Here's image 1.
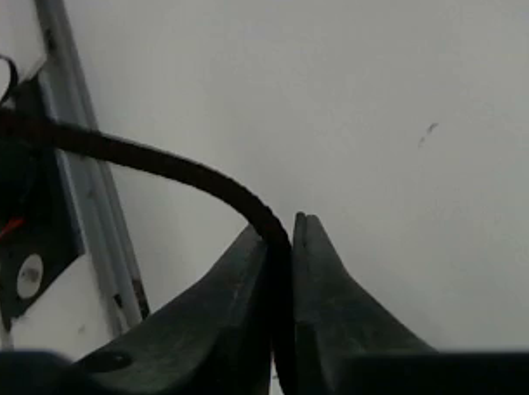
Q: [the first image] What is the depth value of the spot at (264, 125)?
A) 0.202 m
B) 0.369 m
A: B)
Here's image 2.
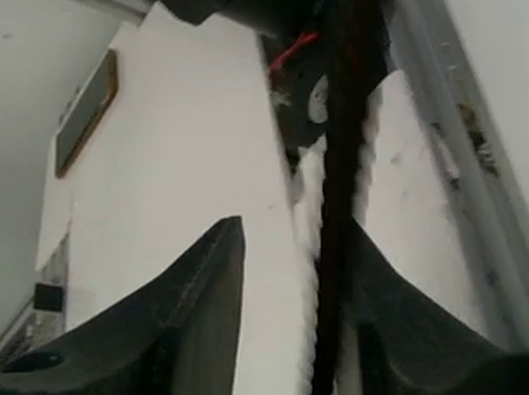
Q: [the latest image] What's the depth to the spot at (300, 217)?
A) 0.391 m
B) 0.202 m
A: A)
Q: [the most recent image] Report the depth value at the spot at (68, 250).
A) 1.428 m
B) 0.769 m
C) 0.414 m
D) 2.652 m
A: B)
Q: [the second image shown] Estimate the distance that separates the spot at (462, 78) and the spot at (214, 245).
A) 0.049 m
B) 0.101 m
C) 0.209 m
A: C)
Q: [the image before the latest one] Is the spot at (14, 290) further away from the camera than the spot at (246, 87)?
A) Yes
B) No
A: A)
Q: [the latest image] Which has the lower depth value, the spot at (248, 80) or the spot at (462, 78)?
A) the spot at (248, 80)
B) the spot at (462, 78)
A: B)
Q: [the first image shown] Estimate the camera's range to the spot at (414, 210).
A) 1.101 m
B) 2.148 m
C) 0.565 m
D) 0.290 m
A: D)
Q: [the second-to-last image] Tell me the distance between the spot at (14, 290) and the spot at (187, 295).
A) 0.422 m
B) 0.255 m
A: A)
